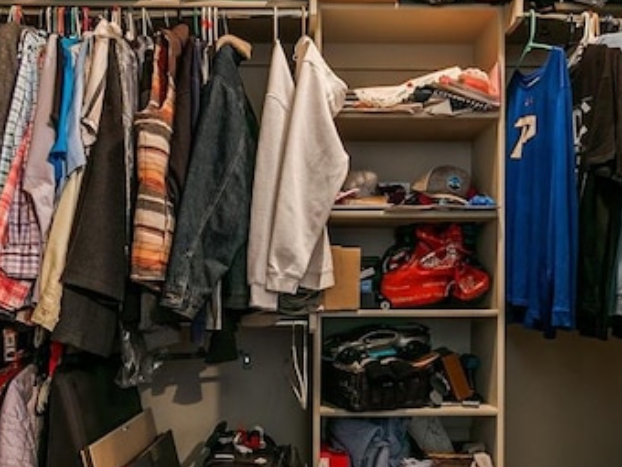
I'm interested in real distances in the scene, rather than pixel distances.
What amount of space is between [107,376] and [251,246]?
597 mm

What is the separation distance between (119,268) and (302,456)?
3.21 feet

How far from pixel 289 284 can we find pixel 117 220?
464 mm

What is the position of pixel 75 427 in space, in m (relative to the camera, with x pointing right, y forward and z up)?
(-0.61, 1.51, -0.50)

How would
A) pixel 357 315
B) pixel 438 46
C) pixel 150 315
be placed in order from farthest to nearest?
pixel 438 46 → pixel 357 315 → pixel 150 315

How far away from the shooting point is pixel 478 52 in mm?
2148

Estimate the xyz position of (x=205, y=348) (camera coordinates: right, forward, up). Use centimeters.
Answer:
(-30, 170, -33)

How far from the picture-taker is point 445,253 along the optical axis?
6.37 ft

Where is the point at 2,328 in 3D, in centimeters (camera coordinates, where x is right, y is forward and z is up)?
(-83, 161, -26)

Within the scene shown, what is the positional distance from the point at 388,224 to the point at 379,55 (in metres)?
0.60

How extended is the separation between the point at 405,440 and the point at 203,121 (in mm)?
1157

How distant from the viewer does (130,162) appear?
1.59 m

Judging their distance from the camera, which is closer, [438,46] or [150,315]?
[150,315]

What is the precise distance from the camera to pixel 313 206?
1.61 meters

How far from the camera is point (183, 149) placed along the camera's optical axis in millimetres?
1607

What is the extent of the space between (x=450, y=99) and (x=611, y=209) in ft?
1.82

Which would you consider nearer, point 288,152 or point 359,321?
point 288,152

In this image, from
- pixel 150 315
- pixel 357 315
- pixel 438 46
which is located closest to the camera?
pixel 150 315

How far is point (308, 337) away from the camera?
1.88 metres

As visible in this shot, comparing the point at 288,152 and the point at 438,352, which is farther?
the point at 438,352

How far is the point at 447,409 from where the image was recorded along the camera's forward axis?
1.79 m

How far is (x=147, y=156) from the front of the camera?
1.55 meters

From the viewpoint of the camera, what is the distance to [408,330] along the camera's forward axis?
6.57 ft
